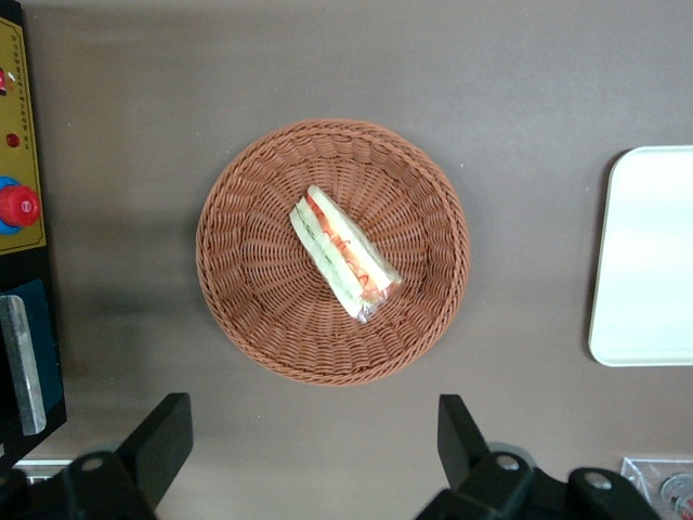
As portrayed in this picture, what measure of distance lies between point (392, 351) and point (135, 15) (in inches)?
18.21

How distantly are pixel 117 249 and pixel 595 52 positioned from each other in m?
0.588

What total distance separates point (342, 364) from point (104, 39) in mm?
446

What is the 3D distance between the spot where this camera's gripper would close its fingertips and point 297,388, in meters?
0.409

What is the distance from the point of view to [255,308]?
504 mm

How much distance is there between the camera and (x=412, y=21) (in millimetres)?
442

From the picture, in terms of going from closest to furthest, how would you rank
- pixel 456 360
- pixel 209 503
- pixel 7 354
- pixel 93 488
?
pixel 93 488, pixel 7 354, pixel 456 360, pixel 209 503

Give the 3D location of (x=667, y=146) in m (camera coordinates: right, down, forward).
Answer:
(0.353, -0.132, 0.464)

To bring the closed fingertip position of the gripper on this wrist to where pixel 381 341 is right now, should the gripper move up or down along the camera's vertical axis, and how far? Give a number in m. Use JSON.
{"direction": "down", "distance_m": 0.039}

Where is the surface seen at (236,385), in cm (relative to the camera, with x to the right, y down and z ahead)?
(-14.9, 15.8, 55.3)

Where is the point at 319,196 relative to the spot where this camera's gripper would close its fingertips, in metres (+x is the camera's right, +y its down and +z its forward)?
(-0.019, -0.124, 0.275)

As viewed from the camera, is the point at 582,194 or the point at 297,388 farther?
the point at 297,388

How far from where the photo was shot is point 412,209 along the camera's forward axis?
1.565 feet

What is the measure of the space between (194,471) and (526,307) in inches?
19.88

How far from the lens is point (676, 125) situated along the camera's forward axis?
1.521 ft

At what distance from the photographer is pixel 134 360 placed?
1.793 feet

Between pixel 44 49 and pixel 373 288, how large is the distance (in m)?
0.442

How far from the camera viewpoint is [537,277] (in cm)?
51.0

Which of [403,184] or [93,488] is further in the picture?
[403,184]

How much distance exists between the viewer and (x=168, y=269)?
515 millimetres

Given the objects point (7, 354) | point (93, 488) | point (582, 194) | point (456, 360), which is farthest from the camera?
point (456, 360)

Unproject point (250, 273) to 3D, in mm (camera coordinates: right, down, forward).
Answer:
(-117, 9, 499)

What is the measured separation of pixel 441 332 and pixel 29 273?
18.18 inches

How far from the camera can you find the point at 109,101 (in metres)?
0.467

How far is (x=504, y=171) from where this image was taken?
479mm

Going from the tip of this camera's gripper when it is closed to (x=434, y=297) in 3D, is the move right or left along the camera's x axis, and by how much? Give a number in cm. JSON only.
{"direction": "right", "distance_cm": 10.9}
